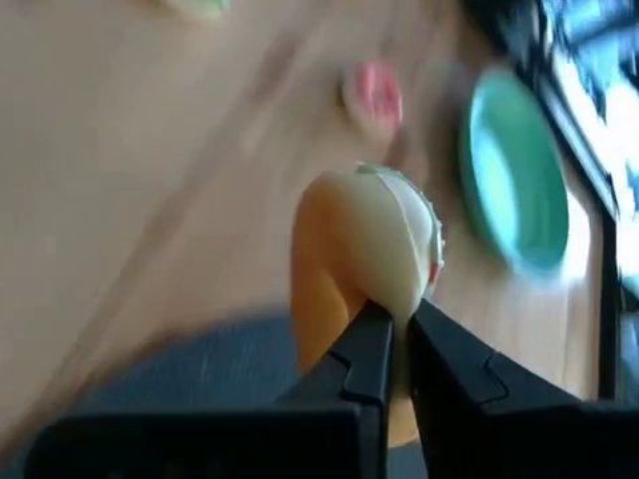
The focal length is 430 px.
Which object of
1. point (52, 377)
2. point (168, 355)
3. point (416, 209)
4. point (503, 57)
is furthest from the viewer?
point (503, 57)

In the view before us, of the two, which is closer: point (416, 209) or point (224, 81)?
point (416, 209)

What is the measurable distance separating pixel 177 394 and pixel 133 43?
156 mm

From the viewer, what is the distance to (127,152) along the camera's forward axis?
191 mm

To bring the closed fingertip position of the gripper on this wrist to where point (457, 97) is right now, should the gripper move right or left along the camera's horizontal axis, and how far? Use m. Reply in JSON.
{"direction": "right", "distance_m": 0.105}

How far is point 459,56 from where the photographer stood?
401mm

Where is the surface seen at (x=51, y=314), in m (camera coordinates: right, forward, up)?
(-0.096, 0.163, -0.027)

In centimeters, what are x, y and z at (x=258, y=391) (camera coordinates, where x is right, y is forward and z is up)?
(-2.8, 20.6, -7.2)

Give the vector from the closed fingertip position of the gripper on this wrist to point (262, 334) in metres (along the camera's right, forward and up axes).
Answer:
(-0.048, 0.106, -0.028)

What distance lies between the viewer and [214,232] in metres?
0.210

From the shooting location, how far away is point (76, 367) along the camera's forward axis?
6.50 inches

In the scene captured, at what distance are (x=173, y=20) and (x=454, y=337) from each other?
20.9cm

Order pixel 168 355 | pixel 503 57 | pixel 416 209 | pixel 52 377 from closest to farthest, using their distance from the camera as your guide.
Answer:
1. pixel 416 209
2. pixel 52 377
3. pixel 168 355
4. pixel 503 57

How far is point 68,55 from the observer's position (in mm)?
184

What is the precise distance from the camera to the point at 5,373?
0.153m

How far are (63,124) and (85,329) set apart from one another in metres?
0.080

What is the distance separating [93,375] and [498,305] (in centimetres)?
31.0

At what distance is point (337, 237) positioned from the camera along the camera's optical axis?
107 mm

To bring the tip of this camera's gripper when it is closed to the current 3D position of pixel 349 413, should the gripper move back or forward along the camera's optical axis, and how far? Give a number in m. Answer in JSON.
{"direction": "back", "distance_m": 0.073}

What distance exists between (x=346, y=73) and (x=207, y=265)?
0.160m

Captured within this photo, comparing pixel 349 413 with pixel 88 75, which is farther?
pixel 88 75

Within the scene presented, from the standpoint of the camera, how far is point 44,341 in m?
0.161

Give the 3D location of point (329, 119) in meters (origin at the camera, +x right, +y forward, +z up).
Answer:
(0.007, 0.273, 0.076)

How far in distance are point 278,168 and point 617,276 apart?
523mm

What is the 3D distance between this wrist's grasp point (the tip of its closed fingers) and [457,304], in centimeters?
23.5

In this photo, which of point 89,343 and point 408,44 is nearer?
point 89,343

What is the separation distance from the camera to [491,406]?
5.5 centimetres
